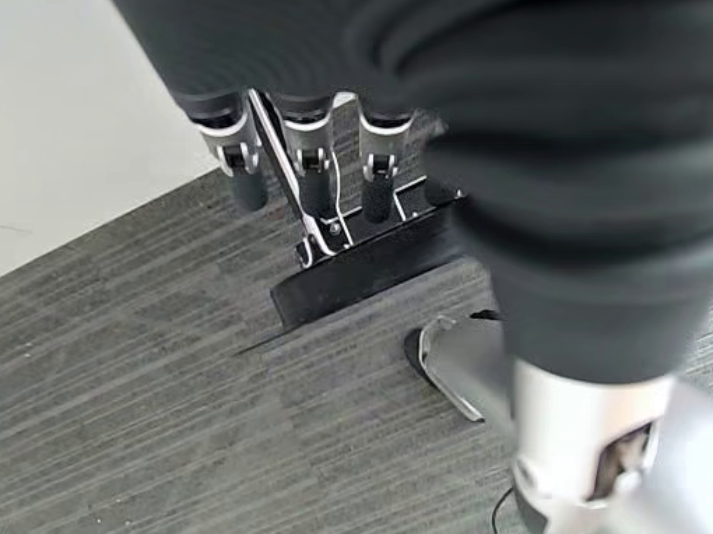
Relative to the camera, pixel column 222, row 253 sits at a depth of 764 millimetres.
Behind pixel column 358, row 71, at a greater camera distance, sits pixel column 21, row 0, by 292 millimetres.
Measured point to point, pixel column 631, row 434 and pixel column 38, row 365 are 947 millimetres apart.
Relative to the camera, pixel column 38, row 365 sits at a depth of 797 millimetres.
